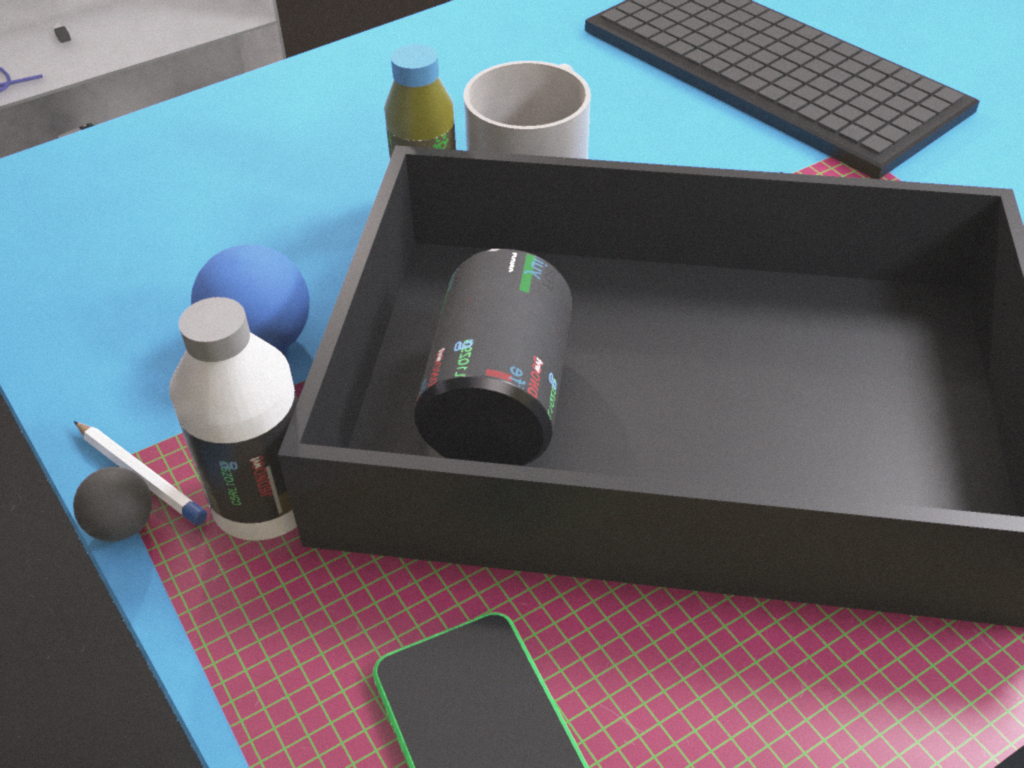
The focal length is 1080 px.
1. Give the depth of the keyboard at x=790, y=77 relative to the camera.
about 0.852m
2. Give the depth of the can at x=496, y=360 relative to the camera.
about 0.551m
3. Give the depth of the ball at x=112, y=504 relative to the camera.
about 0.544m
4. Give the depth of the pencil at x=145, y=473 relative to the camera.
about 0.590m
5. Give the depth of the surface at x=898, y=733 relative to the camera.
about 0.490m
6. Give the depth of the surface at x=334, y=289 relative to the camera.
about 0.708m
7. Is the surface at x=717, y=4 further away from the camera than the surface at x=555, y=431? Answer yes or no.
yes
